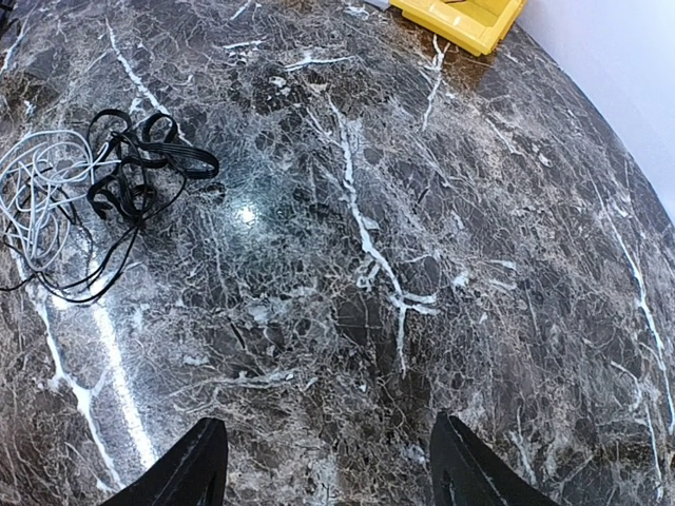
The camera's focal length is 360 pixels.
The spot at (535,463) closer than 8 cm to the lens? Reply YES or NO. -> NO.
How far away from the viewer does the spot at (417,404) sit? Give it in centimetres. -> 20.6 cm.
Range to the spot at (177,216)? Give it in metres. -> 0.236 m.
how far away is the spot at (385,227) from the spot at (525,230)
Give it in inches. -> 4.7 in.
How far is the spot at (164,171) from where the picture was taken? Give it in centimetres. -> 24.9 cm.
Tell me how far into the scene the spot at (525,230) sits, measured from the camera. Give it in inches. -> 10.3 in.
